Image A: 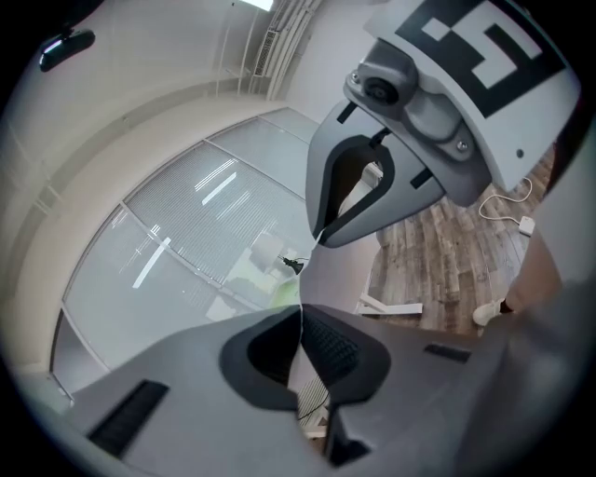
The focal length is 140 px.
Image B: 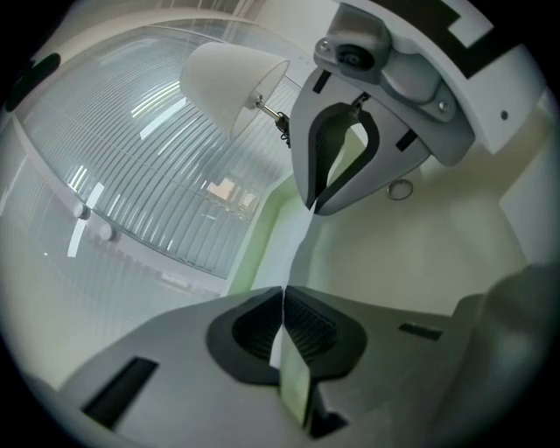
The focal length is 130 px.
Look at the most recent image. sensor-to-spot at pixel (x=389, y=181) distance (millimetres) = 68
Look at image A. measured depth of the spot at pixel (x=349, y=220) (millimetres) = 100
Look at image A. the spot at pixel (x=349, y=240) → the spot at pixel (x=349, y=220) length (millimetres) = 17
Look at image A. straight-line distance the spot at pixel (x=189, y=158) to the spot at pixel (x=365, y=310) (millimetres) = 1952
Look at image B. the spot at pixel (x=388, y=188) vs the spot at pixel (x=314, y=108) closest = spot at pixel (x=314, y=108)
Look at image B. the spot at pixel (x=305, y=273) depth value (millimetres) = 153
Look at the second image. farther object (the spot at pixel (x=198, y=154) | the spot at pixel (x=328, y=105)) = spot at pixel (x=198, y=154)
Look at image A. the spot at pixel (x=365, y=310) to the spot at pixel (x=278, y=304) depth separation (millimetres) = 204
